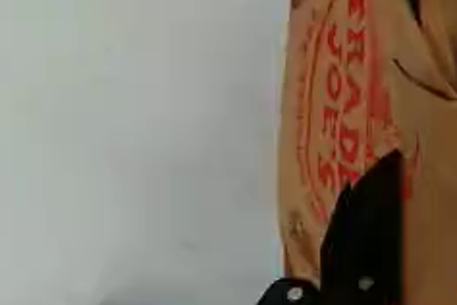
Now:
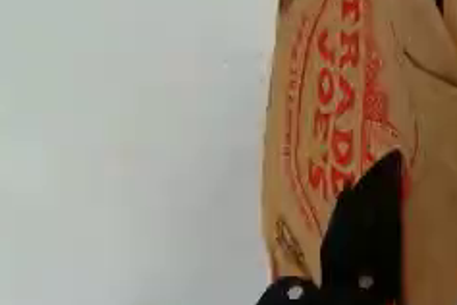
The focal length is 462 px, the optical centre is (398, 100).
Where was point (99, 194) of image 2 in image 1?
[70, 120]
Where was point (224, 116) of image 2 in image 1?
[216, 34]
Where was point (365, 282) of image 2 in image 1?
on the gripper
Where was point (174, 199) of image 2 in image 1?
[159, 132]
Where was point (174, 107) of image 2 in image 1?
[152, 18]
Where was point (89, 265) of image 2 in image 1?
[67, 199]
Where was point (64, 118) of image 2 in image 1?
[19, 26]
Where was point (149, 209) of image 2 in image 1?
[130, 141]
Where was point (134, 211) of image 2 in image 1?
[113, 142]
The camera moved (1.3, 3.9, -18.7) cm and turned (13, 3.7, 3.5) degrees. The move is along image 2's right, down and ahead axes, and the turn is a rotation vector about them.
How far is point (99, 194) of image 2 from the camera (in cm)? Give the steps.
Match in image 1: (70, 120)
Lens distortion: small
Without the rotation = (70, 120) rotated by (-13, -3.7, -3.5) degrees = (13, 255)
Parallax in x = 13 − 99 = -86 px
Pixels from centre = 13 − 398 = -385 px
Depth = (focal length × move right − pixels from centre × move ahead) / parallax = (462 × 1.3 − (-385) × (-18.7)) / (-86) = (600.6 − 7199.5) / (-86) = -6598.9 / (-86) = 76.7 cm
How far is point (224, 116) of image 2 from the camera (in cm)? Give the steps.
Match in image 1: (216, 34)
Lens distortion: small
Without the rotation = (216, 34) rotated by (-13, -3.7, -3.5) degrees = (181, 151)
Parallax in x = 181 − 224 = -43 px
Pixels from centre = 181 − 398 = -217 px
Depth = (focal length × move right − pixels from centre × move ahead) / parallax = (462 × 1.3 − (-217) × (-18.7)) / (-43) = (600.6 − 4057.9) / (-43) = -3457.3 / (-43) = 80.4 cm
